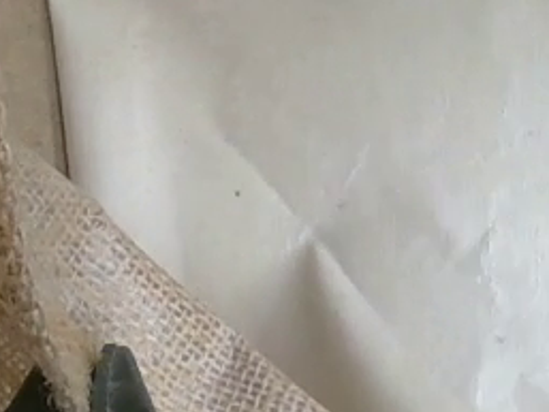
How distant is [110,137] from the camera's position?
26.5cm

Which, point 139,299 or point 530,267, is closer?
point 139,299

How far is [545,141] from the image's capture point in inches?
12.45

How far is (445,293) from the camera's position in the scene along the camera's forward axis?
0.983 ft

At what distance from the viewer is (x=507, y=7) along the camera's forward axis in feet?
1.03

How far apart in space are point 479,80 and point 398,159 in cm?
4.1

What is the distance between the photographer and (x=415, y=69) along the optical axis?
302 mm

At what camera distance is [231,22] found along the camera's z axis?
0.29m

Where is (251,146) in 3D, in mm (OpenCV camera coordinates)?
(-9, -20, 285)

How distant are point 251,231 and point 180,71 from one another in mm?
58

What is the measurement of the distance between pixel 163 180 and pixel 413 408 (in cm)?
11.4

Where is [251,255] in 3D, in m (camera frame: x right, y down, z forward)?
(-0.008, 0.016, 0.280)

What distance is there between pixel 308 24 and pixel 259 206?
6.4 cm

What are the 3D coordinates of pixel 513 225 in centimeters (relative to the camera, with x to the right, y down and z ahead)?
(8.2, 0.7, 31.0)

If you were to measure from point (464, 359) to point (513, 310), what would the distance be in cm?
2.5

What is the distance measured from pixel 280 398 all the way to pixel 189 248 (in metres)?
0.10

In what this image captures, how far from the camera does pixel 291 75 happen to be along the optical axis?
0.29m

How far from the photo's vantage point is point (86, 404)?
0.11 meters

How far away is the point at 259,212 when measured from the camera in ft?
0.93
